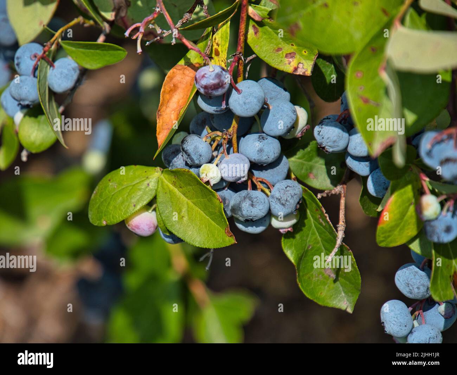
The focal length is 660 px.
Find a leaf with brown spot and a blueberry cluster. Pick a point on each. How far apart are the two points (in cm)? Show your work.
Leaf with brown spot: at (178, 93), depth ≈ 22.2 cm
Blueberry cluster: at (250, 152), depth ≈ 22.2 cm
Gap across the image ≈ 3.1 cm
Depth gap = 22.2 - 22.2 = 0.0 cm
Total distance = √(gap across the image² + depth gap²) = √(3.1² + 0.0²) = 3.1 cm
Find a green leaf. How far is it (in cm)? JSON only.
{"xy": [317, 249], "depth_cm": 24.0}
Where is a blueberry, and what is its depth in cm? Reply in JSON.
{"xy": [228, 120], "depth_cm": 22.9}
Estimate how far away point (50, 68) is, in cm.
25.3
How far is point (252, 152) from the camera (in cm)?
22.1
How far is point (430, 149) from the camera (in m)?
0.194
